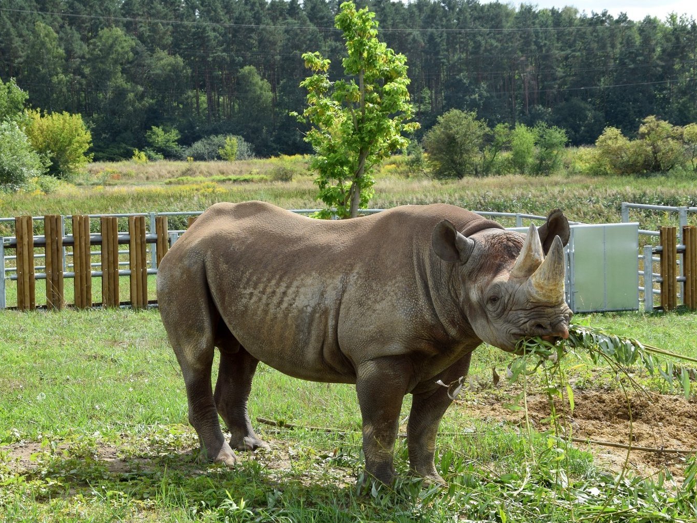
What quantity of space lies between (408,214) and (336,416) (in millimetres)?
2465

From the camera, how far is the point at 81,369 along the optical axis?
334 inches

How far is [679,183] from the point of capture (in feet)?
136

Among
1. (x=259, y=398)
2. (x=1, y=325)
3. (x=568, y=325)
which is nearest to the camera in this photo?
(x=568, y=325)

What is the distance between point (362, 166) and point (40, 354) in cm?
634

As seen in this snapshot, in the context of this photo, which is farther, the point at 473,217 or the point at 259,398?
the point at 259,398

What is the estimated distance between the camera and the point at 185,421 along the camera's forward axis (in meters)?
6.70

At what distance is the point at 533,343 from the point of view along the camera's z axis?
3.99 metres

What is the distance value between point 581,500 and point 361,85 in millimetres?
9565

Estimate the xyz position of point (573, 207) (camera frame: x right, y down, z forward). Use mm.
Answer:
(7883, -1907, 29207)

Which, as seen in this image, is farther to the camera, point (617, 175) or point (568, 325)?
point (617, 175)

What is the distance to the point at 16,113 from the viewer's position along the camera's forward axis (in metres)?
58.8

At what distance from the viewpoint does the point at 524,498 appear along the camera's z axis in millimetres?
4551

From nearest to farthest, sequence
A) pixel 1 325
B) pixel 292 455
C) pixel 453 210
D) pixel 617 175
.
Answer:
pixel 453 210 → pixel 292 455 → pixel 1 325 → pixel 617 175

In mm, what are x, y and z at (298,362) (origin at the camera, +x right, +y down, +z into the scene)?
(-311, 620, 5059)

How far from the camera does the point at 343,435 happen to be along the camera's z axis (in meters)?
6.21

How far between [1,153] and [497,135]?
145ft

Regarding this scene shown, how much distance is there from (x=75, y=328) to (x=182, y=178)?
46.6m

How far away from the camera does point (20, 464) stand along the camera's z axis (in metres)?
5.46

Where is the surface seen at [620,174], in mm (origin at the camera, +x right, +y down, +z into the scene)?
(15875, -5070, 48630)

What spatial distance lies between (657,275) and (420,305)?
33.9 ft

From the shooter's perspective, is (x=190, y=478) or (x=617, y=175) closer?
(x=190, y=478)

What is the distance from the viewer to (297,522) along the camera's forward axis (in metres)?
4.31
